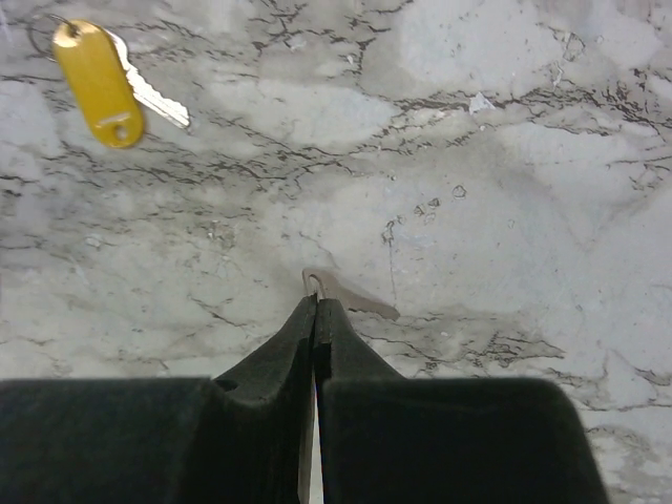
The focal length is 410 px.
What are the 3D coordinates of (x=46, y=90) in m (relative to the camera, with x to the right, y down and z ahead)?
(-0.119, -0.067, 0.167)

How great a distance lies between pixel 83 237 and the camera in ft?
0.604

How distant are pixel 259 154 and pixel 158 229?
57 mm

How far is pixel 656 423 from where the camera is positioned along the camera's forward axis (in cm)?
21.8

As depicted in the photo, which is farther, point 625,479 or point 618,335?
point 625,479

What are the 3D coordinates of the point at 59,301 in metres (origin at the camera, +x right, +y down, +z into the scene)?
(-0.131, 0.023, 0.192)

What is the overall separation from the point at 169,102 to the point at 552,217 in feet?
0.570

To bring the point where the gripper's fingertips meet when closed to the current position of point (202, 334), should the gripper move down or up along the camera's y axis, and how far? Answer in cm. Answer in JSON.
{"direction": "down", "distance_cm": 2.0}

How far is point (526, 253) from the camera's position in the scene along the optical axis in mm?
190

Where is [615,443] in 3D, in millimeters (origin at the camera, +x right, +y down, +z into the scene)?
(151, 103, 221)

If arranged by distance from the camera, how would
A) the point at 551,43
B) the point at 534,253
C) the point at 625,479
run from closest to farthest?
the point at 551,43, the point at 534,253, the point at 625,479

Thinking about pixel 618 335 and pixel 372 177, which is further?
pixel 618 335

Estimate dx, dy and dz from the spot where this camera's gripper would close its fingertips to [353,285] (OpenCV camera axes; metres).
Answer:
(0.014, -0.004, 0.044)

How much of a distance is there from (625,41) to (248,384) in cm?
19.6

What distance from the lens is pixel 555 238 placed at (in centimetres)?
18.9

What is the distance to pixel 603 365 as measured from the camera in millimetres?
208

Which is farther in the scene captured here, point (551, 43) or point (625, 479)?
point (625, 479)

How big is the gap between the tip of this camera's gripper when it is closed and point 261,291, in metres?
0.052

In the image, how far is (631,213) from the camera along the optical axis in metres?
0.186

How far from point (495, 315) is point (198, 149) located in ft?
0.510

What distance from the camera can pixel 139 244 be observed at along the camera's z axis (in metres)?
0.185

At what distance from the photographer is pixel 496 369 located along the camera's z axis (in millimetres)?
207

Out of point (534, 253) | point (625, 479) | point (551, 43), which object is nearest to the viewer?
point (551, 43)

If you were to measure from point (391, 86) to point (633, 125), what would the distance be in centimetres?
10.6

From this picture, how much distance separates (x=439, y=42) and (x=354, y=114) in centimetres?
4.4

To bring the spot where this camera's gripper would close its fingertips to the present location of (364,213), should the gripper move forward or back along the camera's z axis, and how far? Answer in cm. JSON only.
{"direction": "forward", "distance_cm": 3.5}

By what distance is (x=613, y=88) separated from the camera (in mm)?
171
